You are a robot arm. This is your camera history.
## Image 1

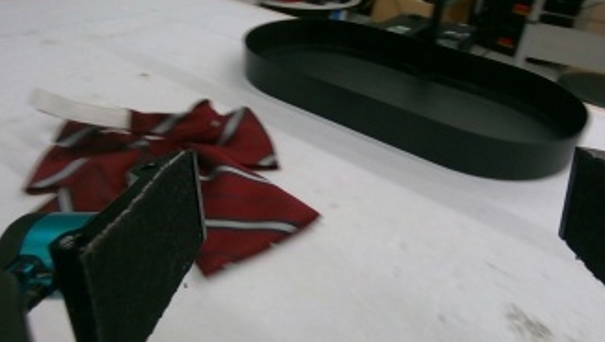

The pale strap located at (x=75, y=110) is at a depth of 22.7 centimetres.
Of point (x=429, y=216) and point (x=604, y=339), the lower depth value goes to point (x=604, y=339).
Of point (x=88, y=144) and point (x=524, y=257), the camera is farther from point (x=88, y=144).
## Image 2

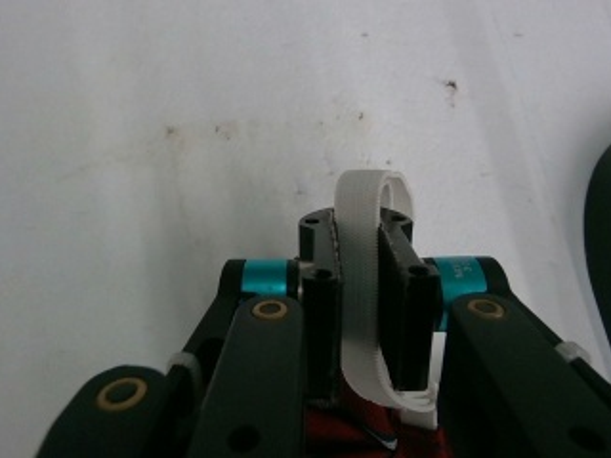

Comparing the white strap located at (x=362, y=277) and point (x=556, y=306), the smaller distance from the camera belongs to the white strap located at (x=362, y=277).
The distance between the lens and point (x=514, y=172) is 18.1 centimetres.
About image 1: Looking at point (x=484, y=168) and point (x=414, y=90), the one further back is point (x=414, y=90).
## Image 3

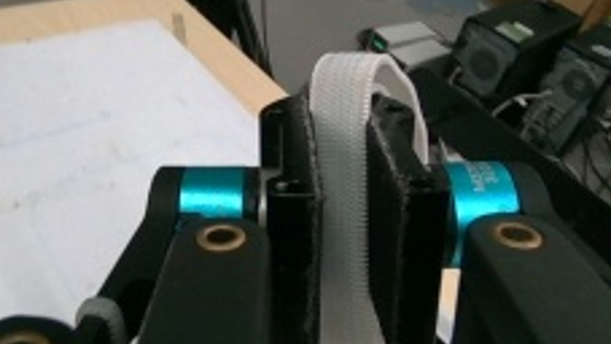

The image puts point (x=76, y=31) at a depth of 58.7 centimetres.
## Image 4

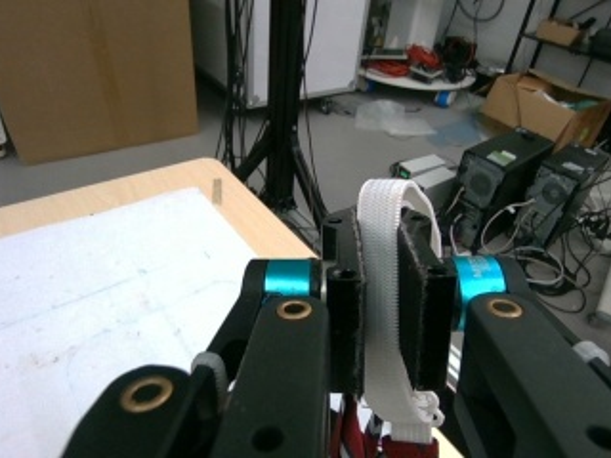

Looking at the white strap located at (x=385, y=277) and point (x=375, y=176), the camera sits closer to the white strap located at (x=385, y=277).
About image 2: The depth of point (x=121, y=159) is 12.5 centimetres.
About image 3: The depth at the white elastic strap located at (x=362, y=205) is 9.6 centimetres.
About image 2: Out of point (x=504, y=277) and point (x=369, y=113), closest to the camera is point (x=504, y=277).
